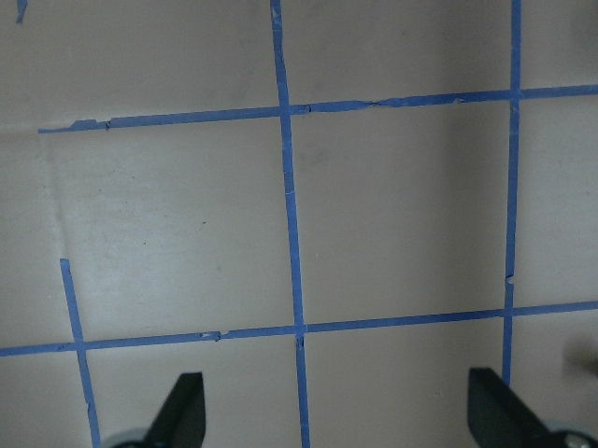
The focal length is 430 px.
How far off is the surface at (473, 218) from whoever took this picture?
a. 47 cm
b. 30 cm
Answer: a.
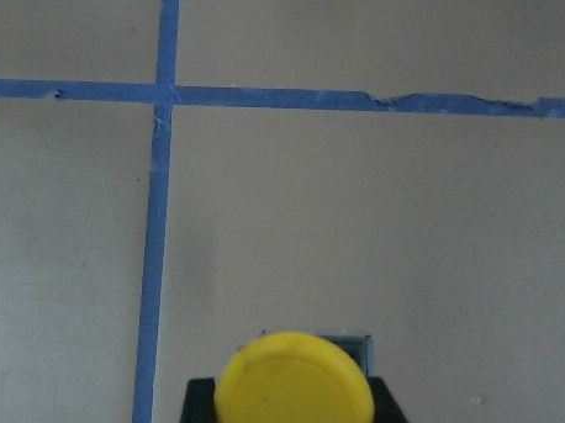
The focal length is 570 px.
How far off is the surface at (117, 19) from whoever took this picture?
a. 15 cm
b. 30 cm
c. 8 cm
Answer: b.
